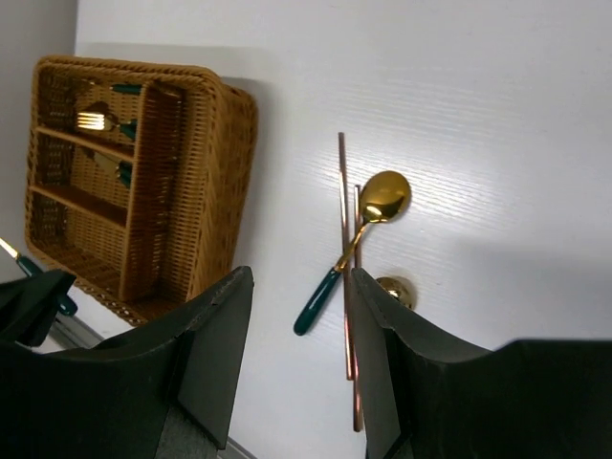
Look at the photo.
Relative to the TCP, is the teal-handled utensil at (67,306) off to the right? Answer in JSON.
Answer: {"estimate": false}
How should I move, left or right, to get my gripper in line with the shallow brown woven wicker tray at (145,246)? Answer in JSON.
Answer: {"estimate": "left"}
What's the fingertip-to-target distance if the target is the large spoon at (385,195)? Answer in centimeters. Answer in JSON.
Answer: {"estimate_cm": 18.8}
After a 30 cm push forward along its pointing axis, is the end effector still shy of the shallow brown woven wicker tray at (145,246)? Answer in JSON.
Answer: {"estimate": false}
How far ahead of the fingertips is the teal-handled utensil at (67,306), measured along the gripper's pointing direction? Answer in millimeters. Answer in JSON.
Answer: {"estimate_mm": 98}
